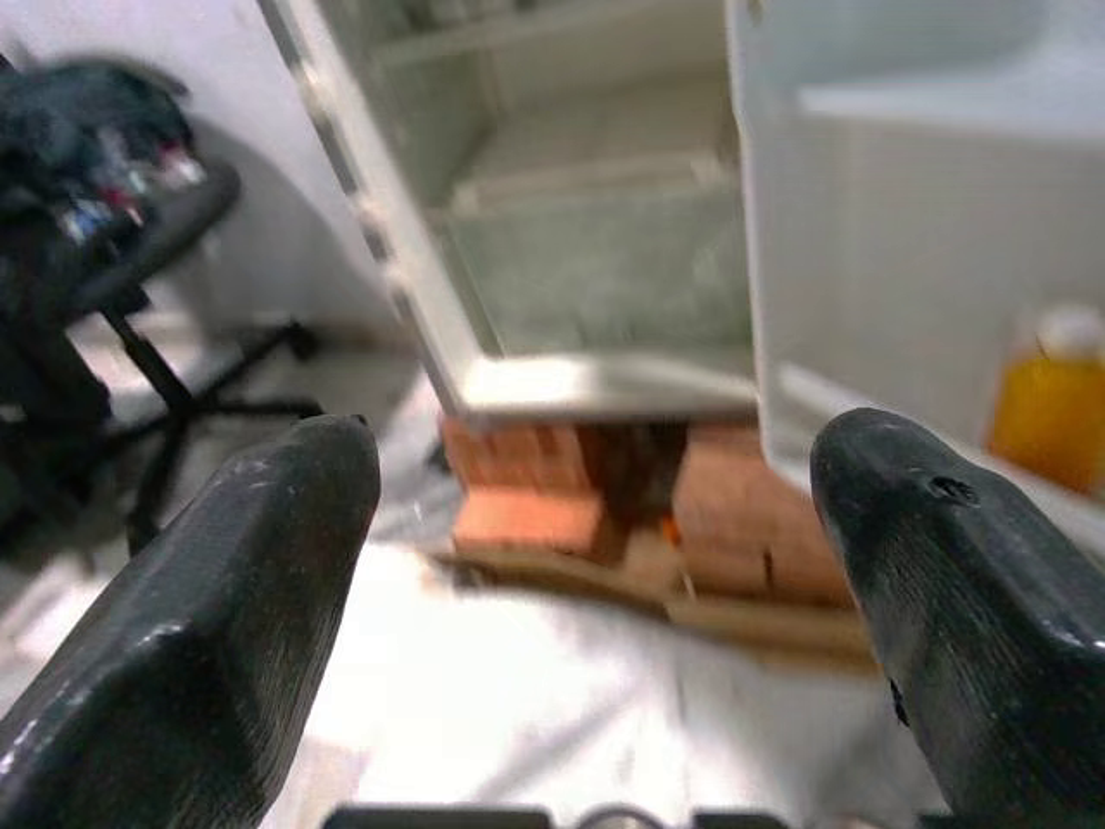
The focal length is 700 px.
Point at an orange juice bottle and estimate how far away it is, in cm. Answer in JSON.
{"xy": [1048, 415], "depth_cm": 42.3}
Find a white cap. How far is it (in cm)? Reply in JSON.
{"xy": [1073, 329], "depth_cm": 40.2}
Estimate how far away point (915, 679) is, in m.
0.074
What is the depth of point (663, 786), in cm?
74.7
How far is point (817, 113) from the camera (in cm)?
41.5
